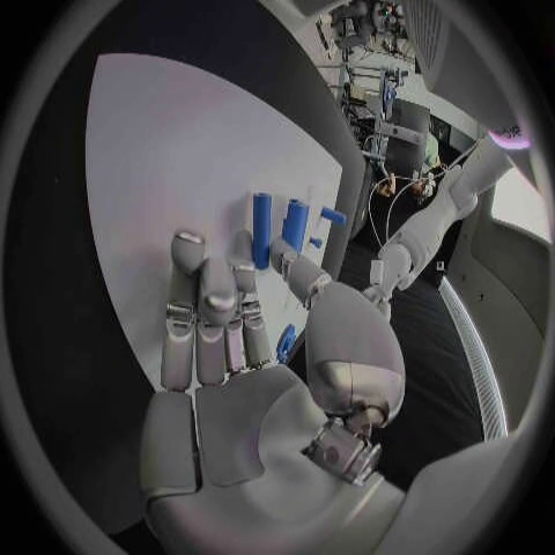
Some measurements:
camera-to-point [334, 185] distance (cm) = 27.9
point [215, 204] distance from lens (cm) = 10.3
point [170, 187] depth value (cm) = 7.4
point [357, 269] depth (cm) = 173.8
